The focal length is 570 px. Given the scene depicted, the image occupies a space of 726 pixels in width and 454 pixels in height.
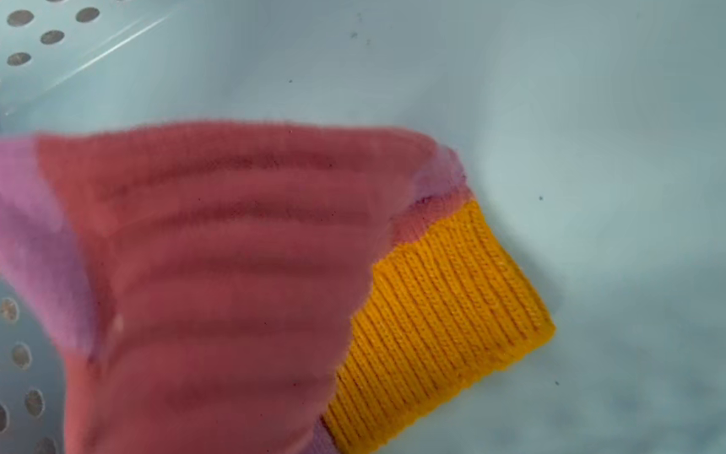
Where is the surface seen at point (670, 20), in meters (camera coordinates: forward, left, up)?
(0.170, -0.078, 0.052)

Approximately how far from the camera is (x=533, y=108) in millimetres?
172

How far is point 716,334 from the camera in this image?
0.554ft

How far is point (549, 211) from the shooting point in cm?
17.2

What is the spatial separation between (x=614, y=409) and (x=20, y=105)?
21.2 centimetres

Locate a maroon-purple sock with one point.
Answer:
(210, 328)

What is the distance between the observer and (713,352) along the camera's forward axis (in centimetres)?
16.9

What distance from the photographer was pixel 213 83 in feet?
0.594

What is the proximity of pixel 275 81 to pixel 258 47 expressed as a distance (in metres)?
0.012

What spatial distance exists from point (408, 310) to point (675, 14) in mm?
101

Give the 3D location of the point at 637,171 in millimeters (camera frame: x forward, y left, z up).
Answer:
(171, -69, 15)

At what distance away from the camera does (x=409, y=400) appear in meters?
0.171

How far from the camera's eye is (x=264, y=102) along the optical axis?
17.9 centimetres

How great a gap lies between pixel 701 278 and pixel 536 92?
60 millimetres

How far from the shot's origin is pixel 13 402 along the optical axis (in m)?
0.160
